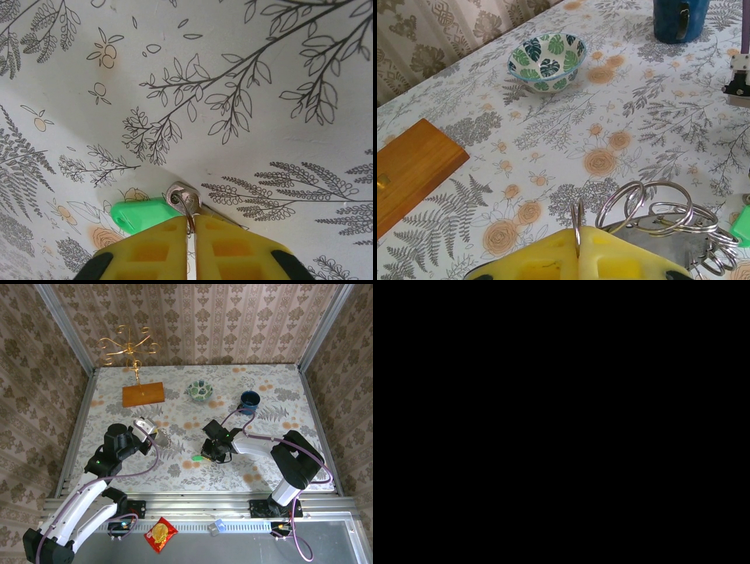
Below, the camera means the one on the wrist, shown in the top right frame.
(1) Measure the key near [749, 226] to the point at [613, 83], straight line. Give it in mm. A rough figure will do. Say it as you would aloud.
Solution: Two hundred sixty-nine millimetres
(2) I'd like the distance from the camera to the key near [749, 226]. Give it in mm. A rough figure will do. Say it as you would aloud.
Solution: Two hundred sixty-one millimetres
(3) Relative to the point at [729, 149], how far back does the point at [405, 72] sit in mm? A rough figure will do. Say it as you would aloud.
Solution: Two hundred fourteen millimetres
(4) What's the distance between the flowered desk near [663, 105] and the point at [671, 16] in mm? A rough figure will do. Say it as you would aloud.
Solution: One hundred fifty-two millimetres
(5) Give the depth of the flowered desk near [663, 105] relative to the camera. Give it in mm. A rough figure will do. Say it as you would aloud.
Solution: Three hundred eighty-eight millimetres
(6) Looking at this photo, what's the depth of the point at [613, 83] in mm? A rough figure will do. Say it as you would aloud.
Solution: Four hundred thirty-seven millimetres
(7) Judging from the image, how far is the point at [405, 72] from the point at [483, 161] in mm? A rough figure will do. Say it as you would aloud.
Solution: Two hundred ninety millimetres
